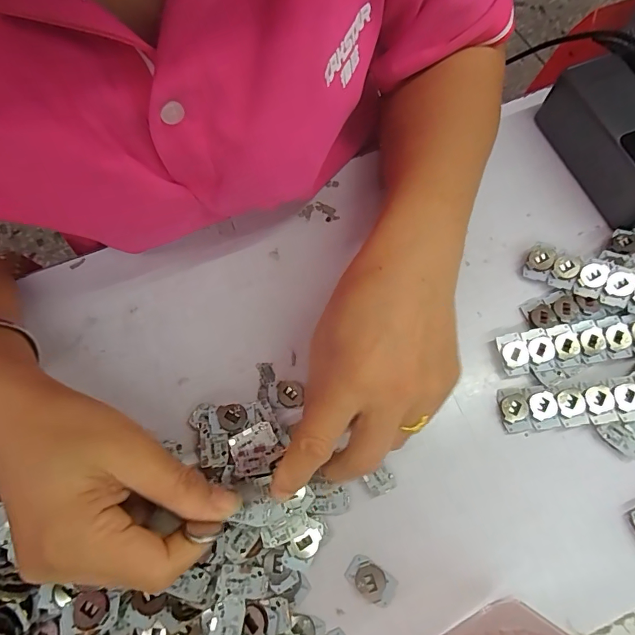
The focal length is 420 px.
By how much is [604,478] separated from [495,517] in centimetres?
7.7

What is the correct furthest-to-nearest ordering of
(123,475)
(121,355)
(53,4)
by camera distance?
(121,355)
(123,475)
(53,4)

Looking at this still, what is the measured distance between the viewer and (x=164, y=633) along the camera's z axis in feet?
0.787

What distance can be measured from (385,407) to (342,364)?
31 millimetres

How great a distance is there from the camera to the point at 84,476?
188 mm

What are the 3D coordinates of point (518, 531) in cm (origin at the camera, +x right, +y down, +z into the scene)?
(13.2, 14.0, 27.6)

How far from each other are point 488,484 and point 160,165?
0.284 meters

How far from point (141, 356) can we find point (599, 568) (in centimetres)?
33.5

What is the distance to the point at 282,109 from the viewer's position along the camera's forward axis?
8.44 inches

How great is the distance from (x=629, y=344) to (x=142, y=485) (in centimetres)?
32.0

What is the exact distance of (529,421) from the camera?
286mm

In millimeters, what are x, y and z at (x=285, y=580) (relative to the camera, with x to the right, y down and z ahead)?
(-20, 158, 254)

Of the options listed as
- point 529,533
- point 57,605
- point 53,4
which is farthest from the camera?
point 529,533

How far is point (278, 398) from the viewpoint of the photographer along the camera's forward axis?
29.5cm

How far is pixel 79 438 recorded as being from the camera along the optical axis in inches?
7.73

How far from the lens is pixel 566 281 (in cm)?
31.3

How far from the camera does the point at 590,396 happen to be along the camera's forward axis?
0.932 ft

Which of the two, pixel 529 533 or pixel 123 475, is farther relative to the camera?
pixel 529 533

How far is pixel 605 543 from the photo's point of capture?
0.270m

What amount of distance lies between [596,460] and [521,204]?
20.2 cm

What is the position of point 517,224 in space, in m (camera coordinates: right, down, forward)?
(0.162, -0.076, 0.342)

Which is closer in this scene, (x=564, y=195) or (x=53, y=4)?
(x=53, y=4)
